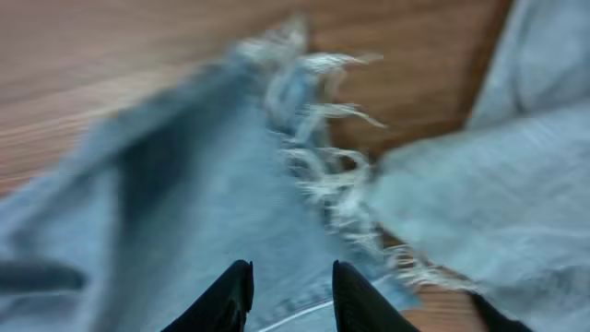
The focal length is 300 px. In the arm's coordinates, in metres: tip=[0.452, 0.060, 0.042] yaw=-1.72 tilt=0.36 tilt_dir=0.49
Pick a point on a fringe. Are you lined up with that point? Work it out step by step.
Fringe: at (317, 138)
Going straight down, the gripper lands at: (314, 224)
Gap right in the picture ≈ 0.001 m
Gap up in the picture ≈ 0.041 m
Picture right, in the arm's axes = (cos(yaw), sin(yaw)) = (cos(-1.72), sin(-1.72)) = (-0.149, -0.989)
Picture up, in the arm's axes = (-sin(yaw), cos(yaw)) = (0.989, -0.149)
Move = gap right × picture right + gap up × picture up = 0.001 × (-0.149, -0.989) + 0.041 × (0.989, -0.149) = (0.040, -0.007) m
Goal = tip + move = (0.452, 0.060) + (0.040, -0.007) = (0.492, 0.053) m
Length of the move = √(0.040² + (-0.007)²) = 0.041 m
Lined up (within 0.02 m)? 0.041 ≥ 0.02, so no
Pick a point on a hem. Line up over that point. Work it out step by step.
Hem: at (343, 192)
Going straight down, the gripper lands at: (314, 224)
Gap right in the picture ≈ 0.014 m
Gap up in the picture ≈ 0.017 m
Picture right, in the arm's axes = (cos(yaw), sin(yaw)) = (cos(-1.72), sin(-1.72)) = (-0.149, -0.989)
Picture up, in the arm's axes = (-sin(yaw), cos(yaw)) = (0.989, -0.149)
Move = gap right × picture right + gap up × picture up = 0.014 × (-0.149, -0.989) + 0.017 × (0.989, -0.149) = (0.015, -0.016) m
Goal = tip + move = (0.452, 0.060) + (0.015, -0.016) = (0.467, 0.044) m
Length of the move = √(0.015² + (-0.016)²) = 0.022 m
Lined up already (within 0.02 m)? 0.022 ≥ 0.02, so no
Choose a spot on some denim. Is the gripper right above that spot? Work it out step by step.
Denim: at (204, 203)
Going straight down, the gripper lands at: (314, 224)
Gap right in the picture ≈ -0.057 m
Gap up in the picture ≈ 0.006 m
Picture right, in the arm's axes = (cos(yaw), sin(yaw)) = (cos(-1.72), sin(-1.72)) = (-0.149, -0.989)
Picture up, in the arm's axes = (-sin(yaw), cos(yaw)) = (0.989, -0.149)
Move = gap right × picture right + gap up × picture up = -0.057 × (-0.149, -0.989) + 0.006 × (0.989, -0.149) = (0.014, 0.055) m
Goal = tip + move = (0.452, 0.060) + (0.014, 0.055) = (0.466, 0.115) m
Length of the move = √(0.014² + 0.055²) = 0.057 m
Lined up (within 0.02 m)? 0.057 ≥ 0.02, so no
